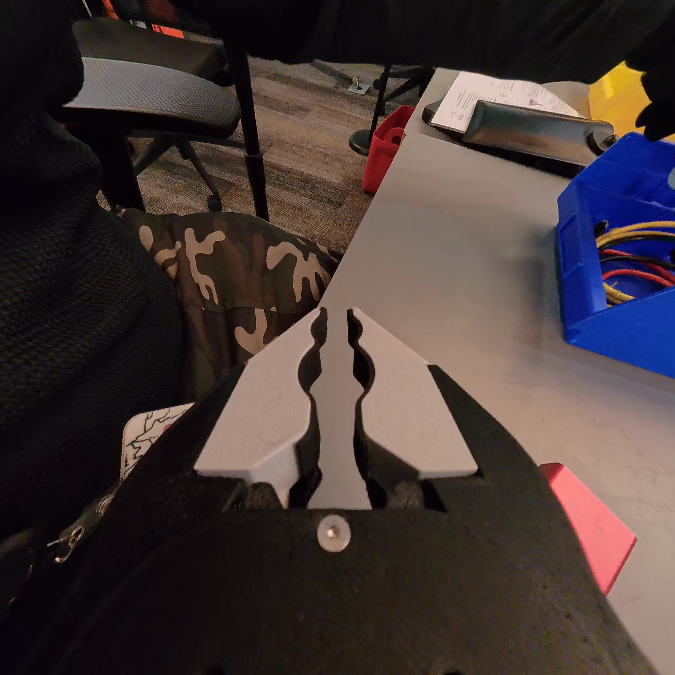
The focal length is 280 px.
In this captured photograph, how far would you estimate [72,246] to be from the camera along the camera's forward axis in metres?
0.17

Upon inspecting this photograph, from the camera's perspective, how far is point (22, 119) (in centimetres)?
14.7

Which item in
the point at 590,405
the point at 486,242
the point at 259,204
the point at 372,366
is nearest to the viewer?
the point at 372,366

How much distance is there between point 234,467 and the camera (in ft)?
0.21

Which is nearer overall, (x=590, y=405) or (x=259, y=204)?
(x=590, y=405)

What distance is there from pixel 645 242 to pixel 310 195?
4.436ft

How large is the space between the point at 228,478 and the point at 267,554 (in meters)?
0.02

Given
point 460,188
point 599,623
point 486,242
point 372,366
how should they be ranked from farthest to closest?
point 460,188 → point 486,242 → point 372,366 → point 599,623

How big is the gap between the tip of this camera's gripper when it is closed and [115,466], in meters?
0.19

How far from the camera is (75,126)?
0.970 feet

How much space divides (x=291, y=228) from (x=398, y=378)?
1.35 m

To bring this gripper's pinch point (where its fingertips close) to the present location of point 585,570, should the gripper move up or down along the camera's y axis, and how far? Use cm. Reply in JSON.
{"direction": "down", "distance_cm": 5.5}

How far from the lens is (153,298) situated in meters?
0.23

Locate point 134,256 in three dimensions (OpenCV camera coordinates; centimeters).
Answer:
(-16.0, -6.4, 22.3)

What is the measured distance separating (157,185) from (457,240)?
61.13 inches

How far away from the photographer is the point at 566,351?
27.4 centimetres

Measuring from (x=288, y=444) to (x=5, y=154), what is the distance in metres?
0.21

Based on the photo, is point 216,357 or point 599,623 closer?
point 599,623

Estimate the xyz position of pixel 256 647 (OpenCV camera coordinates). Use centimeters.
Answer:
(-1.1, 4.2, 3.8)

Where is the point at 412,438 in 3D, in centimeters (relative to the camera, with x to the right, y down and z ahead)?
(1.9, 2.5, 7.0)

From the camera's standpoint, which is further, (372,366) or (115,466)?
(115,466)

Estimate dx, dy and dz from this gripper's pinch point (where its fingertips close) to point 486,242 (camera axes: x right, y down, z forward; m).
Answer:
(0.177, -0.099, 0.186)

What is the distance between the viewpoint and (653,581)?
19.0 centimetres

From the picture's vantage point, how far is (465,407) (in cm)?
8.0

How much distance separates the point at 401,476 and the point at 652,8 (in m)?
0.34

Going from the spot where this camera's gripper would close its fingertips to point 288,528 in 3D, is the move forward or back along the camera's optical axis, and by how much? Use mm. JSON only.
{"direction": "back", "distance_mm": 103}

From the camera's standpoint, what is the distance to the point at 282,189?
143.8 centimetres
